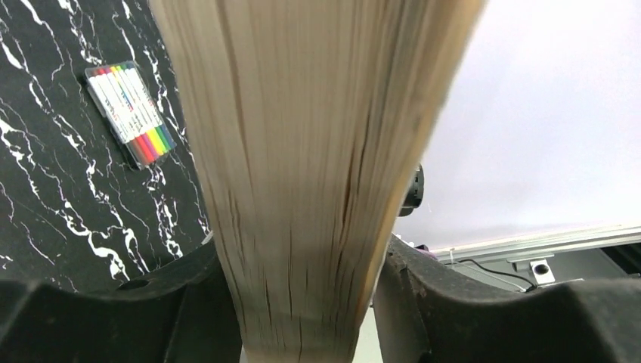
For the log: distance between the point at (535,170) and the point at (140,146), in centimetres? Number only.
Answer:
77.6
checking depth order, the point at (535,170) or the point at (178,149) nearer the camera?
Answer:
point at (178,149)
How far into the scene is the point at (527,136), counting from the camera, in centimetres? Number only.
Answer:
67.3
What's the difference between how far the point at (140,146) is and how far the point at (271,142) is from the camera, in centimetres? Number only.
Answer:
41.6
